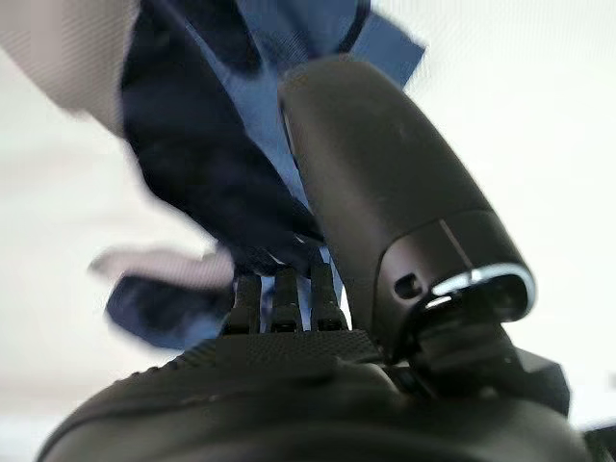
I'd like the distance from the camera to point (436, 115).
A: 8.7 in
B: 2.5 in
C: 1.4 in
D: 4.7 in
A: 8.7 in
